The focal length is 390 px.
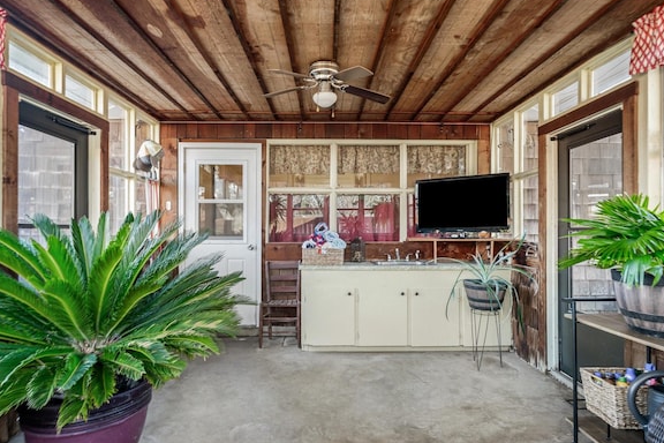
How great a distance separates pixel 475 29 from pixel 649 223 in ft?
4.93

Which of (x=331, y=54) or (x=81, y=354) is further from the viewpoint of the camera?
(x=331, y=54)

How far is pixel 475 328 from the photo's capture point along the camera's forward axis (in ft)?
12.3

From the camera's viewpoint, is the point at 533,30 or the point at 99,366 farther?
the point at 533,30

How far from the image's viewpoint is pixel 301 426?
92.5 inches

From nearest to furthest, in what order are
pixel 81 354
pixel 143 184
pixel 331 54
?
pixel 81 354 < pixel 331 54 < pixel 143 184

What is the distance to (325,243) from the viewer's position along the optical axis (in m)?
3.89

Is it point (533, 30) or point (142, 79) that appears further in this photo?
point (142, 79)

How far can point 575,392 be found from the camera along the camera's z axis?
2.05 meters

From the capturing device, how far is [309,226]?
453 centimetres

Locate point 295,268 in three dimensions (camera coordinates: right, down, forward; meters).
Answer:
(-0.40, 0.52, 4.29)

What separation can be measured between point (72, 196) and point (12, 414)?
1.54m

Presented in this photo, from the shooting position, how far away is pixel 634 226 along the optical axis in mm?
1670

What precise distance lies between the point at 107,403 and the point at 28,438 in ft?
1.21

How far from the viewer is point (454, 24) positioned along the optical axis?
2.39 meters

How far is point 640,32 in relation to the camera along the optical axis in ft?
7.35

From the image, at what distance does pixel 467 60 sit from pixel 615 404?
7.65 feet

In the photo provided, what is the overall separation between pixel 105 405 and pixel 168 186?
10.1ft

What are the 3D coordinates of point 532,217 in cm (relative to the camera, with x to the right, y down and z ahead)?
(190, -4, 371)

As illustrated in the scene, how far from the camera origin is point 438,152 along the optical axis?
456 cm

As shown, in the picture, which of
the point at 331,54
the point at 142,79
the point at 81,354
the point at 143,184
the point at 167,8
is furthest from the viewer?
the point at 143,184

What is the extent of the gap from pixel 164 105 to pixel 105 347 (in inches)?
114

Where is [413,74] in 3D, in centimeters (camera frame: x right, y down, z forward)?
(65, -118, 315)
